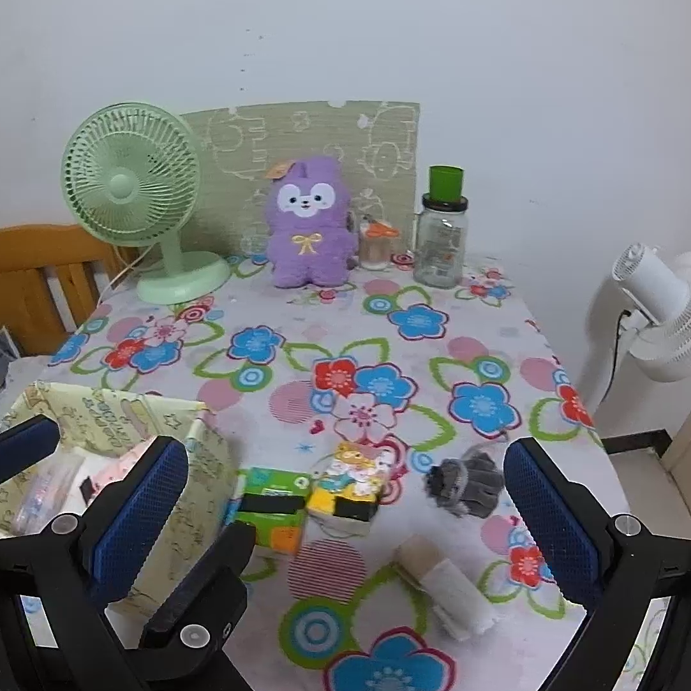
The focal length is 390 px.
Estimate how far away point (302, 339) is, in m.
0.511
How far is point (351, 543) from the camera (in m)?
0.281
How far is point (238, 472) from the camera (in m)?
0.339
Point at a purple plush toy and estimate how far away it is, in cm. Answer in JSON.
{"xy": [310, 224], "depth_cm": 59.7}
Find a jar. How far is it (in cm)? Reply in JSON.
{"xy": [441, 237], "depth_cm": 57.9}
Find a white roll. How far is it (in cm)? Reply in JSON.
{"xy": [450, 589], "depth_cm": 22.8}
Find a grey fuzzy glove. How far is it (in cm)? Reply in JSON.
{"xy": [466, 480], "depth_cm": 28.4}
